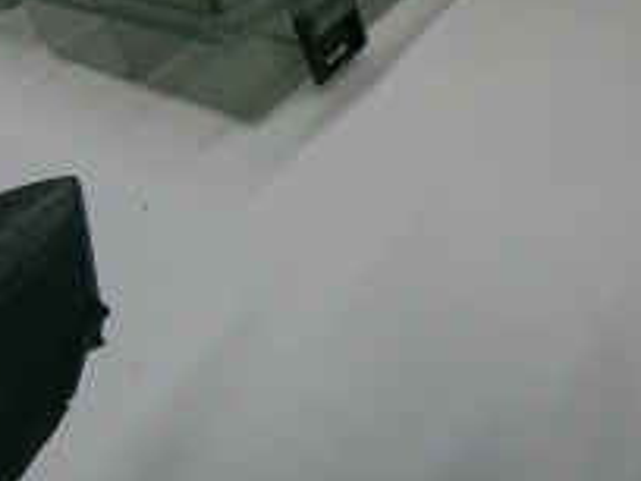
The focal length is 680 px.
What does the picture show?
A clear plastic container with a dark latch sits at the top of a plain white surface, with a dark, rough-edged object, probably part of the gripper, at the left edge.
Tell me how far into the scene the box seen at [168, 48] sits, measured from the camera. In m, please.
0.236 metres.
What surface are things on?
A plain white surface
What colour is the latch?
Black
